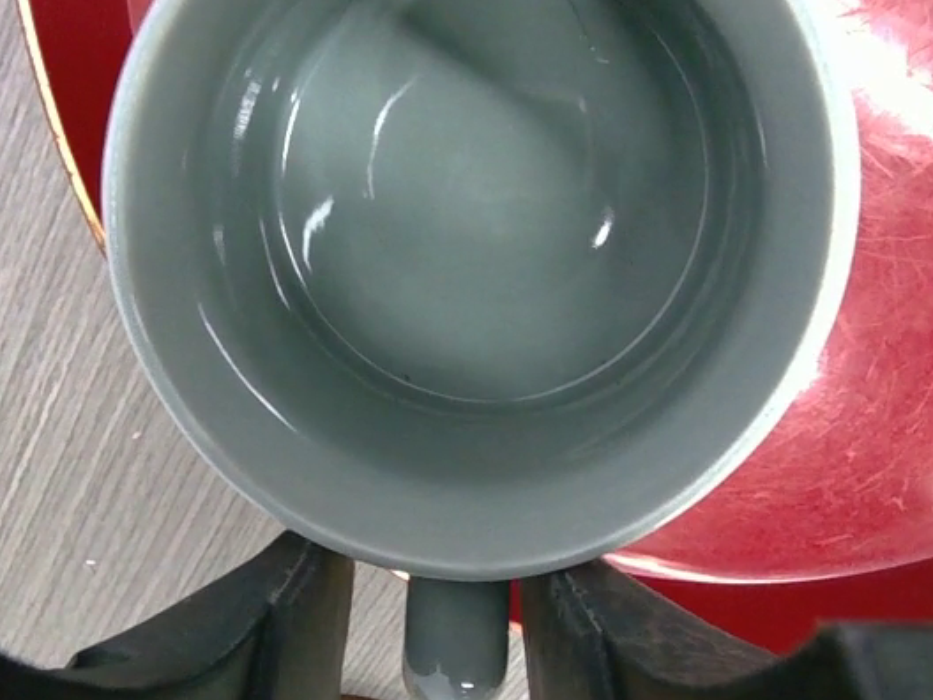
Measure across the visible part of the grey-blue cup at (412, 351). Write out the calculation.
Real size ≈ 8.7 cm
Opposite edges: (136, 351), (819, 351)
Size in the image = 819 − 136 = 683 px
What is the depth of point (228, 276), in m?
0.114
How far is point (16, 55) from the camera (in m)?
0.171
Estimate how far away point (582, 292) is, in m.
0.127
